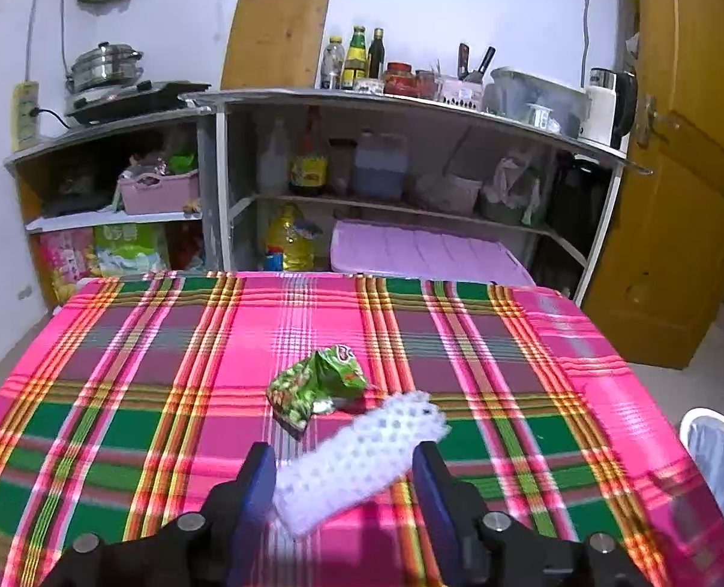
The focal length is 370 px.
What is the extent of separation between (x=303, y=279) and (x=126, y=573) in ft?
1.084

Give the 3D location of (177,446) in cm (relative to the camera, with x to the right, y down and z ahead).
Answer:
(-11.0, 8.7, 18.5)

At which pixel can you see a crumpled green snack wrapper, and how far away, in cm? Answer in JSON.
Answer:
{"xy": [321, 385], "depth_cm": 20.4}

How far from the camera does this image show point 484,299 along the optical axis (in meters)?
0.380

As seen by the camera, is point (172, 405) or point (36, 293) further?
point (36, 293)

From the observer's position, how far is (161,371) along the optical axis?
0.239 meters

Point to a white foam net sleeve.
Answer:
[360,460]

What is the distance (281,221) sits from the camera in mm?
1222

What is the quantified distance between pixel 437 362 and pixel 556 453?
0.115m

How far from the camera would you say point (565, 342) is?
32.9 centimetres

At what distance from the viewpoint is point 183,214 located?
0.835 meters

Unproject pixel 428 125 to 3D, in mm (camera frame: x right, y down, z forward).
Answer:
(228, -585, 1163)

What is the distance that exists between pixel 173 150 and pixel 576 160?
132.5cm

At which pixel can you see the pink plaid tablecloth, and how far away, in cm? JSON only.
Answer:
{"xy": [111, 415], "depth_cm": 19.5}

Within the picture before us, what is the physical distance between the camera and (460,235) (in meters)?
1.153

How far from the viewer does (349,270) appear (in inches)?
32.83

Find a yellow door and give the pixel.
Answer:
(693, 145)

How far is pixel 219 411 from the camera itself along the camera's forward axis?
215 millimetres

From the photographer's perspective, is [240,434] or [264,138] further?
[264,138]

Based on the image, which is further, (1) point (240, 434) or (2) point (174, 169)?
(2) point (174, 169)

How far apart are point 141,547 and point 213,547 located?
0.064ft
